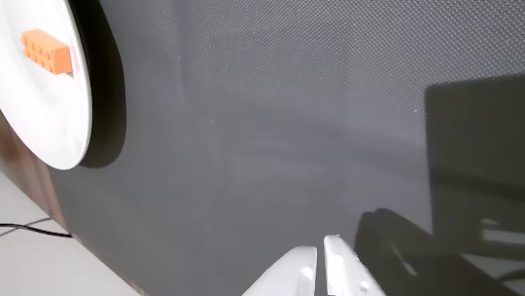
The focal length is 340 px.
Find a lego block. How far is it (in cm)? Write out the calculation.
Position in the image: (47, 52)
Edge pixels: (39, 65), (55, 38)
Size in the image = √((55 − 39)² + (65 − 38)²) = 31 px
Physical size ≈ 2.0 cm
Depth = focal length × physical size / size in the image = 340 × 2.0 / 31 = 21.9 cm
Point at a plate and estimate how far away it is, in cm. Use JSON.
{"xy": [35, 123], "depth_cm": 28.3}
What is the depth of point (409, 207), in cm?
11.1
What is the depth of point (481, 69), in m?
0.086
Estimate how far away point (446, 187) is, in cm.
10.2
